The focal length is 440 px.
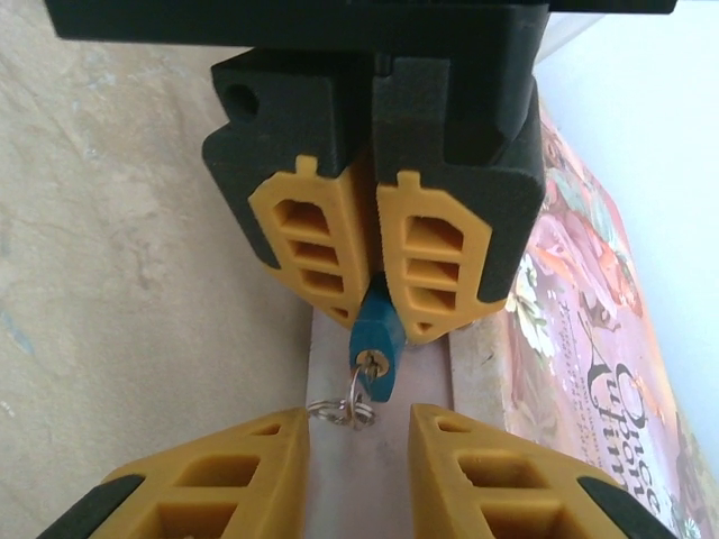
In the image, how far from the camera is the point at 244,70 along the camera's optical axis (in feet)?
0.218

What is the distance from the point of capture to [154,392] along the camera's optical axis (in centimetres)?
14.8

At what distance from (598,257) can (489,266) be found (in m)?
0.179

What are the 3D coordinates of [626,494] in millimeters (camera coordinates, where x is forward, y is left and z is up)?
(61, -37, -31)

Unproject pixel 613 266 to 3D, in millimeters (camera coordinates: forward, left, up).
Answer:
(241, -141, 0)

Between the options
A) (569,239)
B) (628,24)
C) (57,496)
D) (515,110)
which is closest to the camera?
(515,110)

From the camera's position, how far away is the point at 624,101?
0.579m

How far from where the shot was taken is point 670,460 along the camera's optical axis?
0.197m

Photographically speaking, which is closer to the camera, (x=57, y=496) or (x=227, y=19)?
(x=227, y=19)

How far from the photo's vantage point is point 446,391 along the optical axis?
5.27 inches

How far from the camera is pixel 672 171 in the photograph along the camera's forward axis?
550 millimetres

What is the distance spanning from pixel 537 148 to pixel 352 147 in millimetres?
29

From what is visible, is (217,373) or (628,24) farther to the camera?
(628,24)

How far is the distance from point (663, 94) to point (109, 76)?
0.624 metres

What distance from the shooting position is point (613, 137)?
0.592m

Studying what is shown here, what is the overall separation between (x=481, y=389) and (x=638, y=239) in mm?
574

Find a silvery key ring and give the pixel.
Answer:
[337, 411]

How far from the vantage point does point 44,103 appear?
0.512 ft
